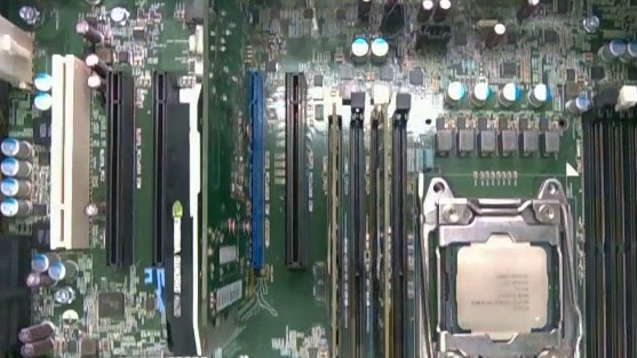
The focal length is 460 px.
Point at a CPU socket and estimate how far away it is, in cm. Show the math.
Position in the image: (500, 283)
Endpoints: (420, 286), (576, 286)
Apparent size = 576 − 420 = 156 px
True size ≈ 7.4 cm
Depth = focal length × true size / apparent size = 460 × 7.4 / 156 = 21.8 cm
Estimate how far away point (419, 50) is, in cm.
21.9
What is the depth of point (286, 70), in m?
0.217
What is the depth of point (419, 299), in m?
0.215
